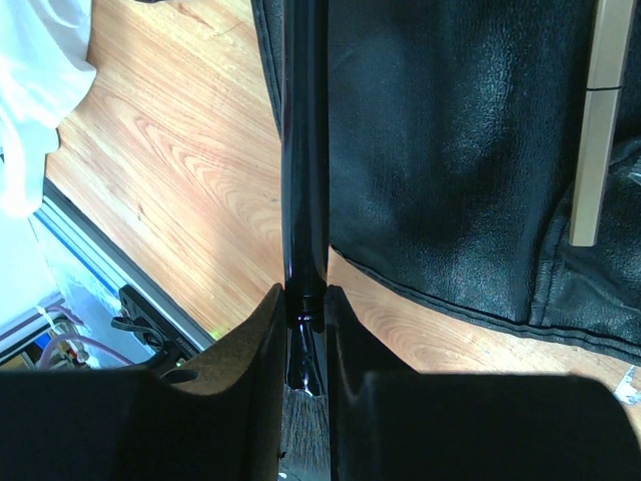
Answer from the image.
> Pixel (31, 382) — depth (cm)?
3.3 centimeters
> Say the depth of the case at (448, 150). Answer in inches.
5.1 inches
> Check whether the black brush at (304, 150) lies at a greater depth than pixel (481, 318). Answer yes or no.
No
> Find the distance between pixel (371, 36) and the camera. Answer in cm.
12.7 centimeters
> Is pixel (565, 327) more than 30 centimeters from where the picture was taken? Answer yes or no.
No
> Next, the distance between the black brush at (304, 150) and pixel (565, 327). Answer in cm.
9.9 centimeters
